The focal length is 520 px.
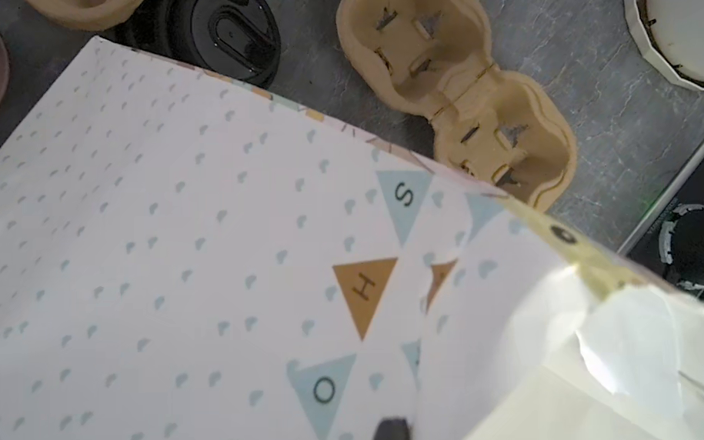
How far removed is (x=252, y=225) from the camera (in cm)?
14.8

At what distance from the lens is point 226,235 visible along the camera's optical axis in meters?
0.153

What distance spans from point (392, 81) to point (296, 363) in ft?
0.944

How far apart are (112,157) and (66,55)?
0.211 m

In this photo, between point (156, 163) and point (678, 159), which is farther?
point (678, 159)

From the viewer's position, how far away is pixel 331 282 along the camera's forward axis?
12.0cm

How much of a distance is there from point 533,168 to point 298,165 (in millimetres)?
289

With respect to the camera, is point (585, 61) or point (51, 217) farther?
point (585, 61)

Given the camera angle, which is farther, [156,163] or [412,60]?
[412,60]

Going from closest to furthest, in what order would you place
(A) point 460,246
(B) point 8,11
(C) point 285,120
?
(A) point 460,246
(C) point 285,120
(B) point 8,11

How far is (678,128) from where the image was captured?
0.448 m

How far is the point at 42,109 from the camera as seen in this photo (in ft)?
0.860

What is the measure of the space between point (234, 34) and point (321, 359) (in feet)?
0.936

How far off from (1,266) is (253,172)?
0.122 meters

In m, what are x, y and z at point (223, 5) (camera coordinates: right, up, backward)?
(-0.085, 0.136, -0.342)

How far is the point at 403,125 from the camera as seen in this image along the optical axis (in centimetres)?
40.8

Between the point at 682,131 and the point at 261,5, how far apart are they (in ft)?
1.266

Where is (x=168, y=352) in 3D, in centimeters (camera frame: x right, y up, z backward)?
(-4.8, -3.2, -14.8)

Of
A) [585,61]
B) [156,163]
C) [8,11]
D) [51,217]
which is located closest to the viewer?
[156,163]

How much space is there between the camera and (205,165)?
0.568 feet

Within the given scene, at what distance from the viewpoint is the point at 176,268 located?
161 millimetres

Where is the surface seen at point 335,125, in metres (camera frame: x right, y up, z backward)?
(-0.004, 0.025, -0.142)

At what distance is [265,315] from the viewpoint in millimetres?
131
